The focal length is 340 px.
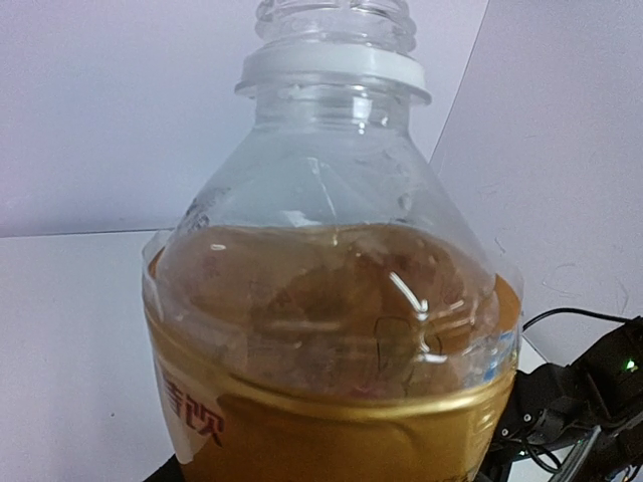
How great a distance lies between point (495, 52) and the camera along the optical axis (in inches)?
27.04

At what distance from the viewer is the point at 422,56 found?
696 millimetres

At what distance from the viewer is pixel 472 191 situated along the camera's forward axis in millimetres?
795

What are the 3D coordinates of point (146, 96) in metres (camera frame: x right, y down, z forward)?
(-0.282, -0.236, 0.505)

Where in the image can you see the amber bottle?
(332, 301)

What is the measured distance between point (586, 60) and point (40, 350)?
1087mm

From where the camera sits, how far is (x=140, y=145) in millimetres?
546

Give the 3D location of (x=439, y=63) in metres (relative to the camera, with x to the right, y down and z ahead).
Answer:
(0.314, -0.421, 0.728)

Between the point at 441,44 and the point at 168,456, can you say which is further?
the point at 441,44

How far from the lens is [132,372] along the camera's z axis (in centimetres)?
36.9

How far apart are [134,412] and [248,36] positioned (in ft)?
1.954

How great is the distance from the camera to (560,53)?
54.3 cm

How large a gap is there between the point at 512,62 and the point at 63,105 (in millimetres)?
942

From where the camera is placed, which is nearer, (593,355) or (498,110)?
(593,355)

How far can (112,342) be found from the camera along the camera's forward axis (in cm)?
39.4

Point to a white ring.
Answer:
[332, 68]

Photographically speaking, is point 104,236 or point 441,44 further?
point 441,44

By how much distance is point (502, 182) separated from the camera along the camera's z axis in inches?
28.40

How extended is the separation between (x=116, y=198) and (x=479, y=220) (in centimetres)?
81.7
